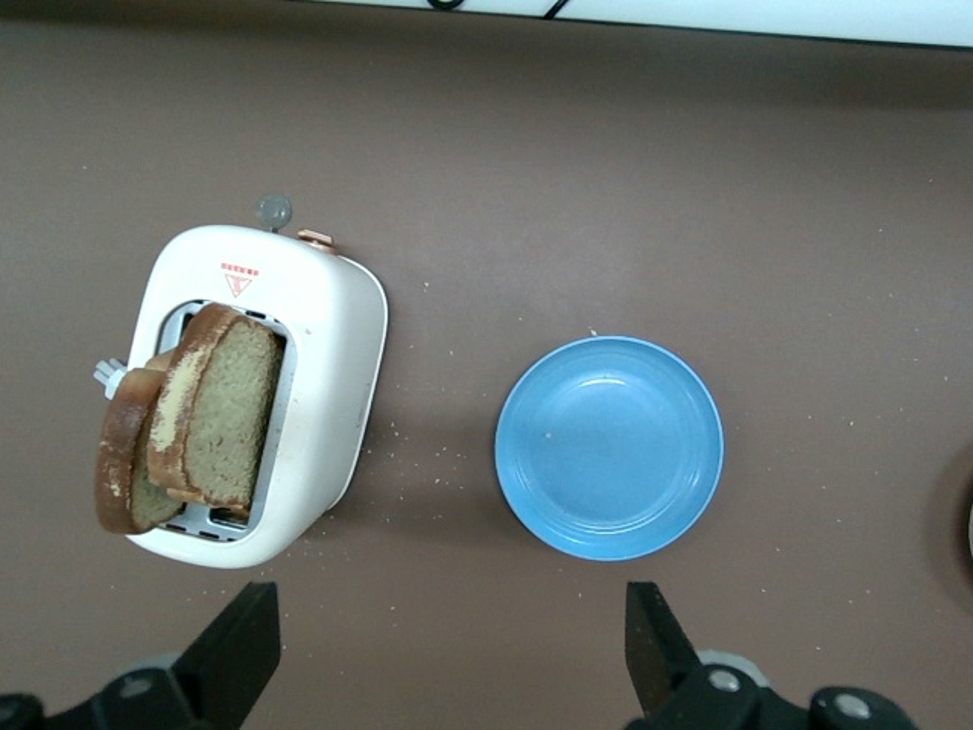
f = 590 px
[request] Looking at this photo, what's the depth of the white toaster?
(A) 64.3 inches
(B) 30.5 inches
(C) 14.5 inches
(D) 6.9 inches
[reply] C
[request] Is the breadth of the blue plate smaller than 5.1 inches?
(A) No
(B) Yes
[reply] A
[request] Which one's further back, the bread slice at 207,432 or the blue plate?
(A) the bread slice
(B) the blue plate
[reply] B
